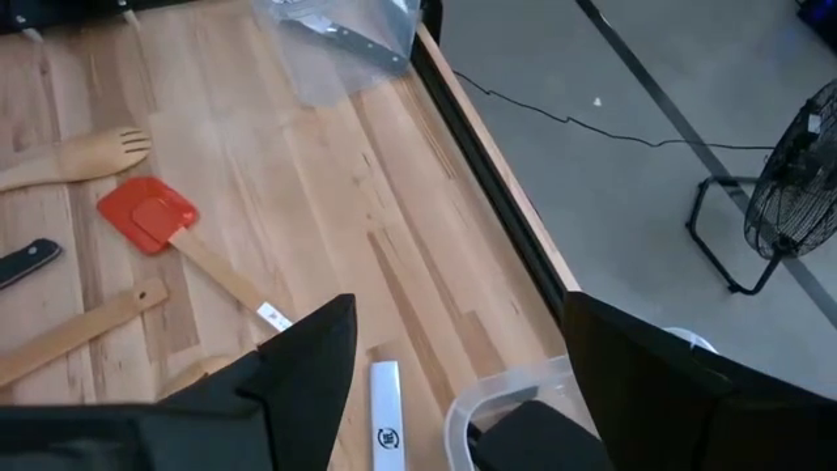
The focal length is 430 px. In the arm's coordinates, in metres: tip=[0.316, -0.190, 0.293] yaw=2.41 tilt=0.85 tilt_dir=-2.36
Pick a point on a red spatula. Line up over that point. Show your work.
Red spatula: at (152, 215)
Going straight down, the gripper lands at: (412, 415)
Error right in the picture ≈ -0.267 m
Error up in the picture ≈ 0.179 m
Picture right, in the arm's axes = (cos(yaw), sin(yaw)) = (cos(2.41), sin(2.41)) = (-0.744, 0.668)
Picture up, in the arm's axes = (-sin(yaw), cos(yaw)) = (-0.668, -0.744)
Move = error right · picture right + error up · picture up = -0.267 · (-0.744, 0.668) + 0.179 · (-0.668, -0.744) = (0.079, -0.312) m
New position = tip + move = (0.316, -0.190) + (0.079, -0.312) = (0.395, -0.502) m
Length of the move = √(0.079² + (-0.312)²) = 0.322 m
Lined up to begin with (within 0.02 m)? 0.322 ≥ 0.02, so no
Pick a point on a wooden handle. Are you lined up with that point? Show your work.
Wooden handle: at (132, 301)
Going straight down, the gripper lands at: (412, 415)
Error right in the picture ≈ -0.261 m
Error up in the picture ≈ 0.091 m
Picture right, in the arm's axes = (cos(yaw), sin(yaw)) = (cos(2.41), sin(2.41)) = (-0.744, 0.668)
Picture up, in the arm's axes = (-sin(yaw), cos(yaw)) = (-0.668, -0.744)
Move = error right · picture right + error up · picture up = -0.261 · (-0.744, 0.668) + 0.091 · (-0.668, -0.744) = (0.133, -0.242) m
New position = tip + move = (0.316, -0.190) + (0.133, -0.242) = (0.449, -0.432) m
Length of the move = √(0.133² + (-0.242)²) = 0.276 m
Lined up (within 0.02 m)? 0.276 ≥ 0.02, so no
